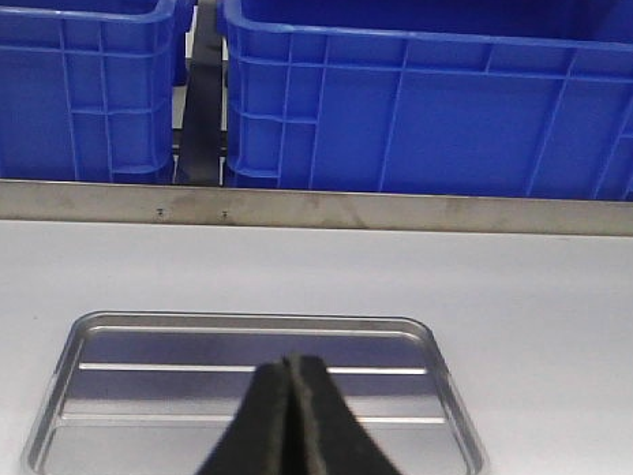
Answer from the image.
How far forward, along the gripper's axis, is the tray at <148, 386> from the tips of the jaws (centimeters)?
The tray at <148, 386> is 24.0 centimeters ahead.
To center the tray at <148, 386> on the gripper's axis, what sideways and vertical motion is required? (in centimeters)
The sideways and vertical offset from the gripper's axis to the tray at <148, 386> is 8.2 centimeters to the left and 15.7 centimeters down.
